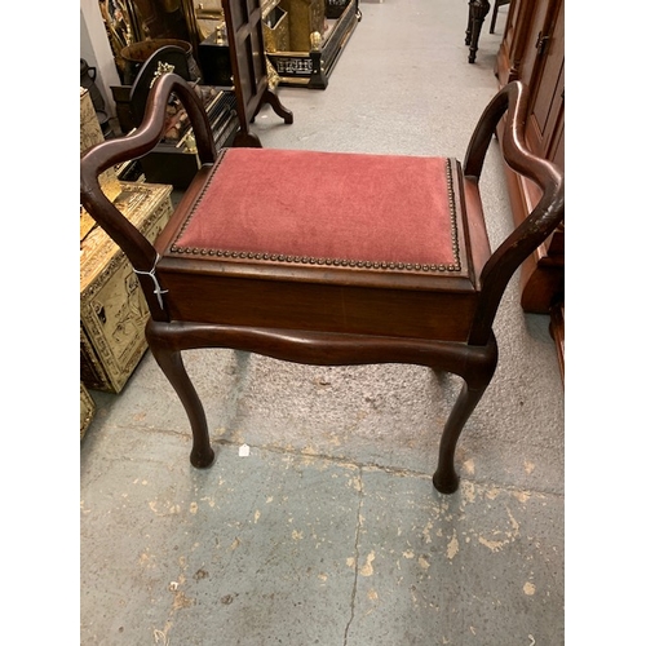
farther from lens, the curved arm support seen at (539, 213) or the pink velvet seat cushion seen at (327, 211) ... the pink velvet seat cushion
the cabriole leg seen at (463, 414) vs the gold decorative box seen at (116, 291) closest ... the cabriole leg
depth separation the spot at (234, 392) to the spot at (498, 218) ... 47 centimeters
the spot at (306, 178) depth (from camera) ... 118 centimeters
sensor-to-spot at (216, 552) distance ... 130 centimeters
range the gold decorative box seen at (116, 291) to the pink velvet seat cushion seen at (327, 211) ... 57 centimeters
